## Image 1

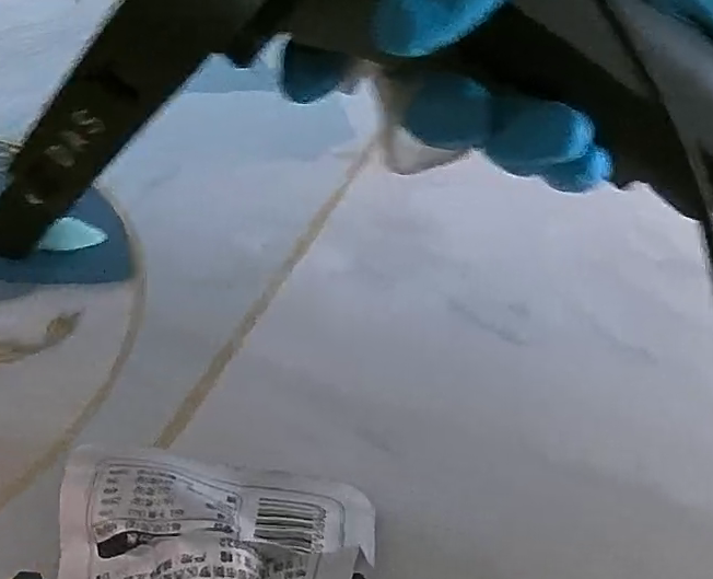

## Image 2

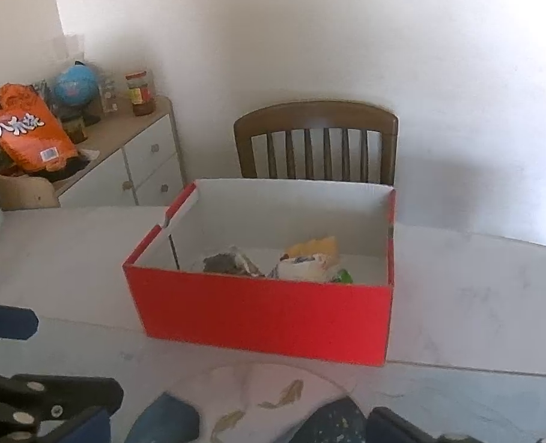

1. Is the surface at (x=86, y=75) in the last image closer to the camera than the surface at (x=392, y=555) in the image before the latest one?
no
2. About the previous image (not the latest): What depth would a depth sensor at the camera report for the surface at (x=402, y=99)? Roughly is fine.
~190mm
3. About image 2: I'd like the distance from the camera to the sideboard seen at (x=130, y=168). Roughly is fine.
~1162mm
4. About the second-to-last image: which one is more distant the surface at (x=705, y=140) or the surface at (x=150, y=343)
the surface at (x=150, y=343)
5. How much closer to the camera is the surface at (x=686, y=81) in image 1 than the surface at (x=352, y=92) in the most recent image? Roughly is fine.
1053mm
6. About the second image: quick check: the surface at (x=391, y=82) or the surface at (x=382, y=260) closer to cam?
the surface at (x=382, y=260)
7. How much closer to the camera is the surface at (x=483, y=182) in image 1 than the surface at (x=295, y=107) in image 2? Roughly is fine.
881mm
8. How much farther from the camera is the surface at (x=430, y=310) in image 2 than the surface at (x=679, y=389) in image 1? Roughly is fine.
266mm
